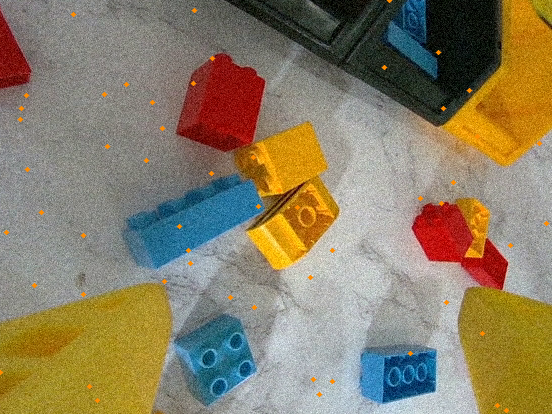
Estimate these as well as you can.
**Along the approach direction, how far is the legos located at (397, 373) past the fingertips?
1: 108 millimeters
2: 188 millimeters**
1

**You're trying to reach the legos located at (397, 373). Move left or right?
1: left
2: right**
2

